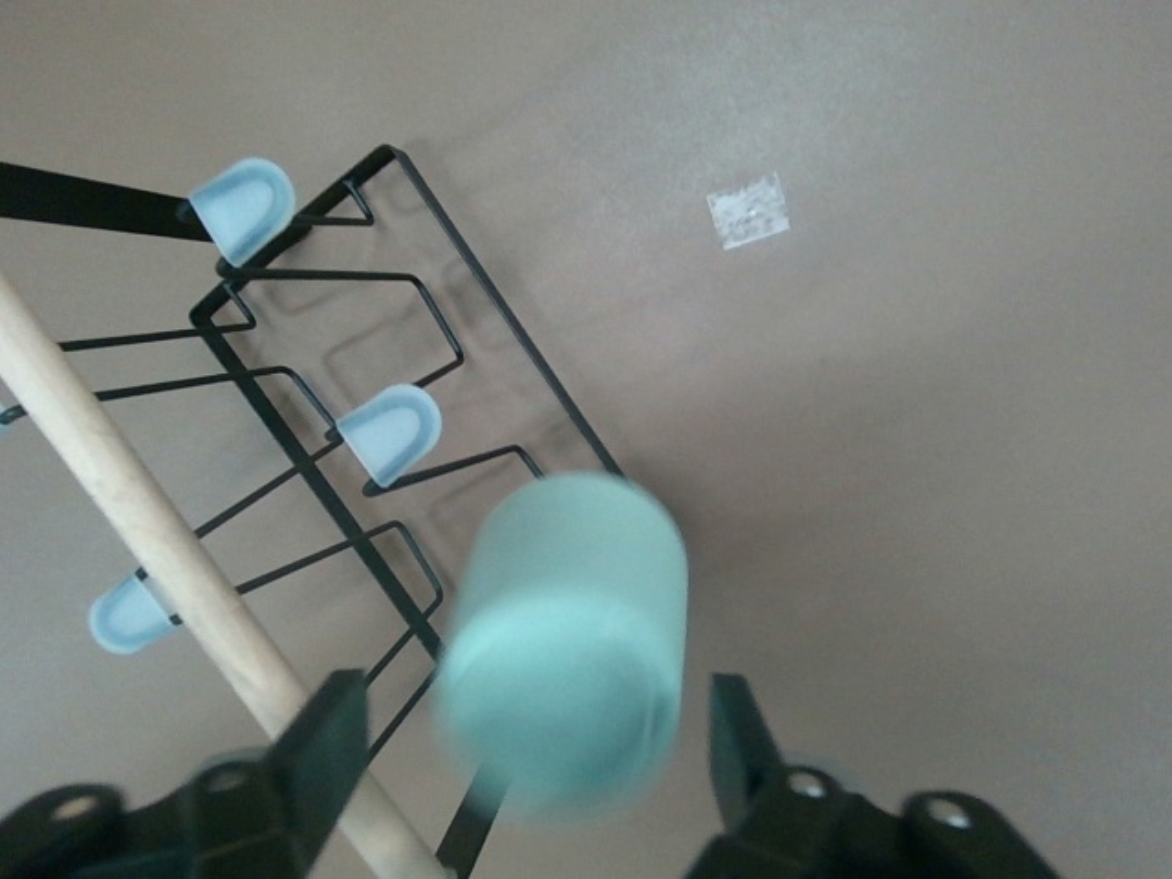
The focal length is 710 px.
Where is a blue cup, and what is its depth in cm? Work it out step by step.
Location: (559, 682)
Opposite edges: (450, 639), (682, 653)
Apparent size = sqrt((682 - 450)^2 + (653 - 639)^2) = 232 px
Physical size ≈ 5.7 cm
Distance from the camera = focal length * physical size / apparent size = 710 * 5.7 / 232 = 17.4 cm
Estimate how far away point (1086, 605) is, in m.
0.30
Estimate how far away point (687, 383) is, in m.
0.31
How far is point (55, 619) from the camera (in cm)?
39.7
